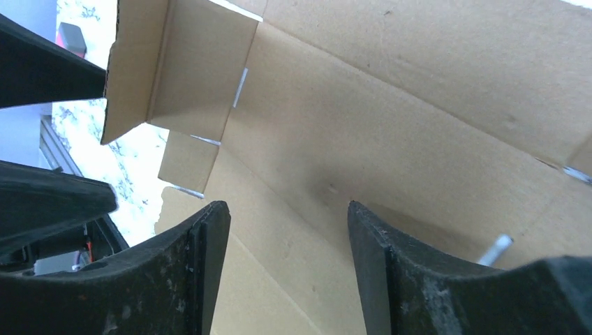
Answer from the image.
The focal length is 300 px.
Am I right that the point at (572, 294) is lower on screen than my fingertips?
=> yes
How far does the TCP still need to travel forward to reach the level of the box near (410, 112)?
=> 2.9cm
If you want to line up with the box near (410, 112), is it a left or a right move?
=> right
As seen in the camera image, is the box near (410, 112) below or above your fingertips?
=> above
